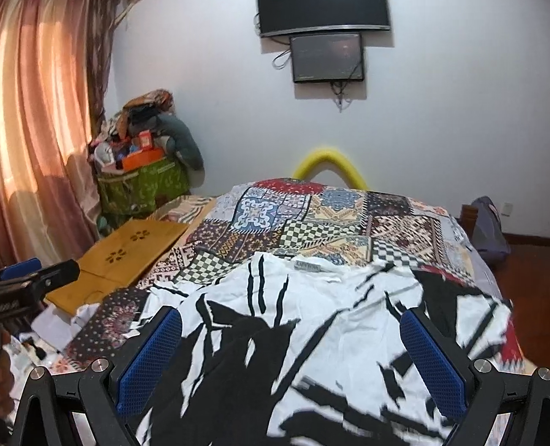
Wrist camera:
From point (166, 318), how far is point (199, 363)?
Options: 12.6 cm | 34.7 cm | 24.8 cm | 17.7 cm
24.8 cm
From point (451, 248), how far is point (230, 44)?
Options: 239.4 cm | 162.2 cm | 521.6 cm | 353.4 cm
162.2 cm
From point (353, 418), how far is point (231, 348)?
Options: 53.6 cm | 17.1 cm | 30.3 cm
17.1 cm
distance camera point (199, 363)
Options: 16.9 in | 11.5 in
11.5 in
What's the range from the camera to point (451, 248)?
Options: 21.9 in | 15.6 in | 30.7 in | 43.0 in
21.9 in
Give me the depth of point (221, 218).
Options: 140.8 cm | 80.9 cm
80.9 cm
